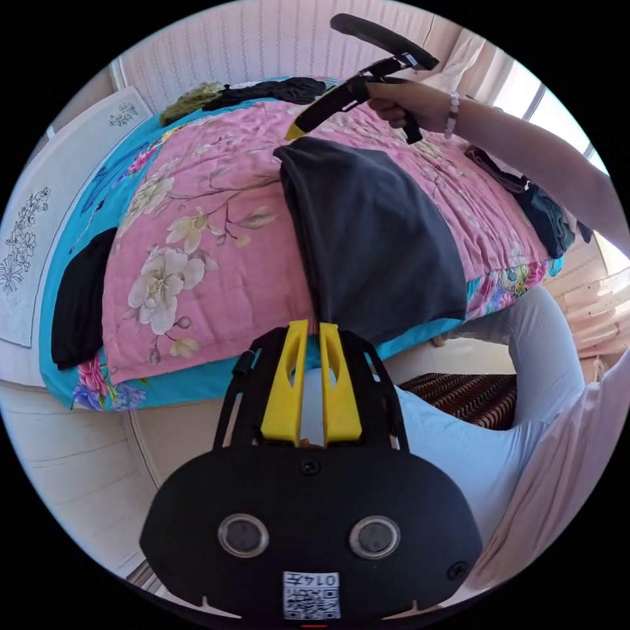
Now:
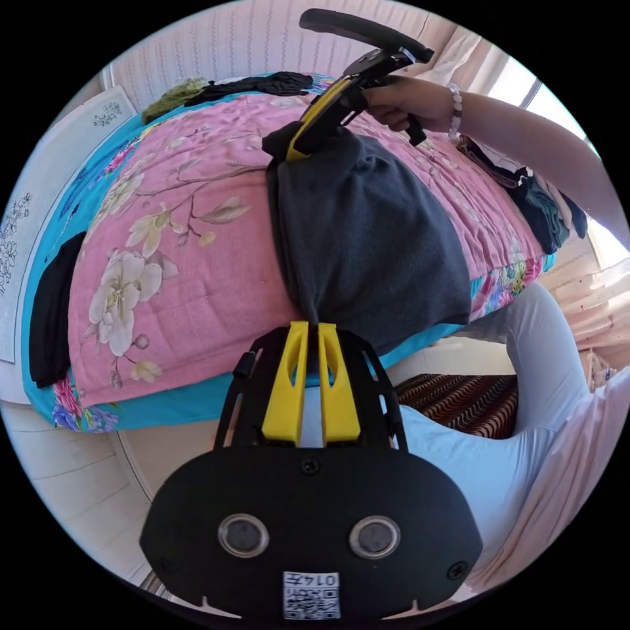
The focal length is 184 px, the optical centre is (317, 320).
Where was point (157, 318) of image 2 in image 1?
[199, 303]
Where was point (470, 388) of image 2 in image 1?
[472, 386]
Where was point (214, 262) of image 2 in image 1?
[250, 260]
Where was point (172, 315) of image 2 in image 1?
[213, 301]
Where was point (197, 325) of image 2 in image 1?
[235, 310]
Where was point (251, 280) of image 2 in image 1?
[279, 276]
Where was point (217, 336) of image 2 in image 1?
[251, 319]
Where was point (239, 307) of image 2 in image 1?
[270, 296]
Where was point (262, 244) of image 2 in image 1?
[288, 247]
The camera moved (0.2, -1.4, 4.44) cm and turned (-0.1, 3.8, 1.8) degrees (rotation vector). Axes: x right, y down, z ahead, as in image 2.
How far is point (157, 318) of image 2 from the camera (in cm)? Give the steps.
In image 1: (199, 303)
Lens distortion: too large to triangulate
Depth by eye: about 14.0 cm
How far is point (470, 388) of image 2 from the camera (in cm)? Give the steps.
In image 1: (472, 386)
Lens distortion: too large to triangulate
Depth by eye: about 38.7 cm
